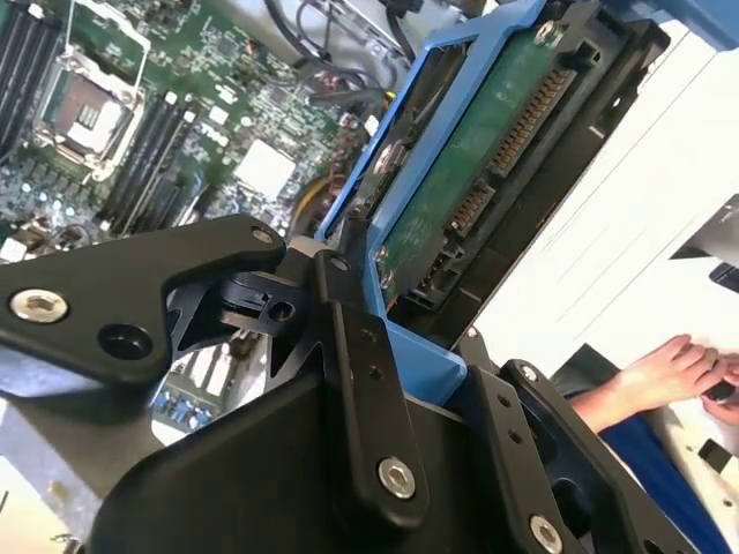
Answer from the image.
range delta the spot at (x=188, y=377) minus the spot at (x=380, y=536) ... 15.5 inches
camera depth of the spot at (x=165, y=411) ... 16.2 inches
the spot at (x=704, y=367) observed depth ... 31.5 inches
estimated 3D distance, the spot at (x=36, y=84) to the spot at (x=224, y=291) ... 17.7 inches
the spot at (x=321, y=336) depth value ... 3.7 inches
